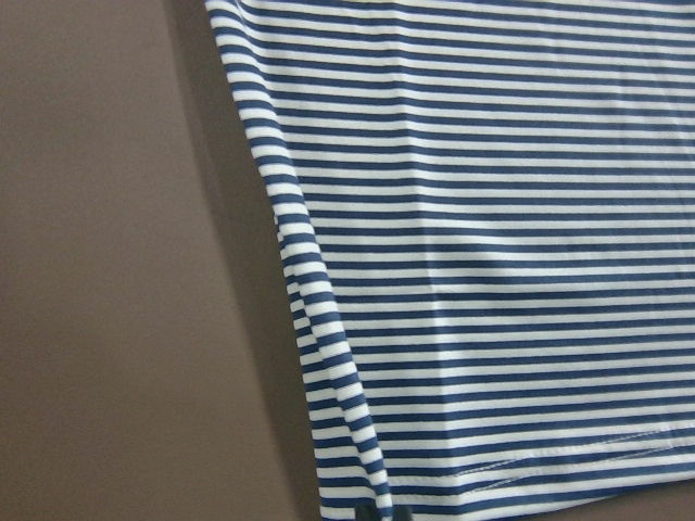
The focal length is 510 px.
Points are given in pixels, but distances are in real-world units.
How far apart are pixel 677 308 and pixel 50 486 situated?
0.243 m

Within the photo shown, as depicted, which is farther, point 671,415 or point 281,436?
point 671,415

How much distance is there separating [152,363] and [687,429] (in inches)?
8.24

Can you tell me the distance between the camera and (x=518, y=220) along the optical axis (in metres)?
0.200

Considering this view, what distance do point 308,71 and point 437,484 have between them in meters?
0.161

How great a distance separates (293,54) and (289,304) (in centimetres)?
9.4

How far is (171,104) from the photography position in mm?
181

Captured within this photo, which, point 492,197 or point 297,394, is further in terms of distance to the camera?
point 492,197

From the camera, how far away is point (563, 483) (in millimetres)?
193

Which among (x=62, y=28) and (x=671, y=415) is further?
(x=671, y=415)

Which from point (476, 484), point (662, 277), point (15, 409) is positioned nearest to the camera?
point (15, 409)

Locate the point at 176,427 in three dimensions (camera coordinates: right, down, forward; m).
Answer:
(-0.058, 0.056, 0.172)

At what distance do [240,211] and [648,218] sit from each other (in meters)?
0.167

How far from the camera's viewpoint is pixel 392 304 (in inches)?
7.40

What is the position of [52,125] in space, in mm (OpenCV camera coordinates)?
(-102, -48, 173)

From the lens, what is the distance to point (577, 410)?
0.646ft

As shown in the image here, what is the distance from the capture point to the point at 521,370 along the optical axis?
0.637ft

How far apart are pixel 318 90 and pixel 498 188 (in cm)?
8.0

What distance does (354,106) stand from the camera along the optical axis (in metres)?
0.193

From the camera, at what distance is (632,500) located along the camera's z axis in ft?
0.647

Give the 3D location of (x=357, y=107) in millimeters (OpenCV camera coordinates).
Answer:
(4, -59, 193)

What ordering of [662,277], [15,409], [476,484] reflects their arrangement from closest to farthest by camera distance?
[15,409] → [476,484] → [662,277]

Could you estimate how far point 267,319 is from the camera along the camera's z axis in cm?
18.0
